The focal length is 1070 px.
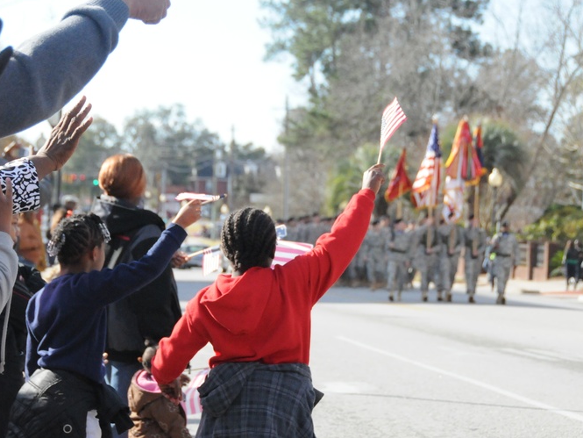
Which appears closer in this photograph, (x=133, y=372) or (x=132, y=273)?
(x=132, y=273)

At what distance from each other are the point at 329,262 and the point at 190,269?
46916 millimetres

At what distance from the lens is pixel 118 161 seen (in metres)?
6.02

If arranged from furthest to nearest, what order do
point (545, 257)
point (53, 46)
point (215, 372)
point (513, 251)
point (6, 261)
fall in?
point (545, 257), point (513, 251), point (215, 372), point (6, 261), point (53, 46)

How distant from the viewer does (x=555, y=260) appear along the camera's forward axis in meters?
40.9

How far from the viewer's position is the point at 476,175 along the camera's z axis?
3145cm

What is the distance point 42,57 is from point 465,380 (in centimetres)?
967

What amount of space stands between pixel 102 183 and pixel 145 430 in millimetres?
1443

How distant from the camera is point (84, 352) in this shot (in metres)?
4.65

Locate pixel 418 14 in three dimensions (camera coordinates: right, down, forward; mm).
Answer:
(6291, -10106, 53268)

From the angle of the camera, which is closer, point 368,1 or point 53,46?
point 53,46

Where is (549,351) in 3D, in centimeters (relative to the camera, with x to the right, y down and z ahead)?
(349, 179, 1449)

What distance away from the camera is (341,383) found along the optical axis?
1147 cm

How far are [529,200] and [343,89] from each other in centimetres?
1463

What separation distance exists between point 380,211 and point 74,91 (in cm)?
4297

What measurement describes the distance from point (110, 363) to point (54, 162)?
256cm

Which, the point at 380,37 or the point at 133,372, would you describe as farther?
the point at 380,37

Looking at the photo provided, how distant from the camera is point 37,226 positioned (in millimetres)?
8433

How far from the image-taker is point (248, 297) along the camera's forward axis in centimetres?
424

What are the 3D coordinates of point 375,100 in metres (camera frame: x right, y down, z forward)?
(4.16, -5.84, 53.09)

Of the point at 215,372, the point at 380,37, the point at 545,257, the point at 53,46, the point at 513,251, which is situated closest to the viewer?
the point at 53,46

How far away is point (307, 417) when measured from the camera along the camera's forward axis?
13.9ft

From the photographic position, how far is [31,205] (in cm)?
383
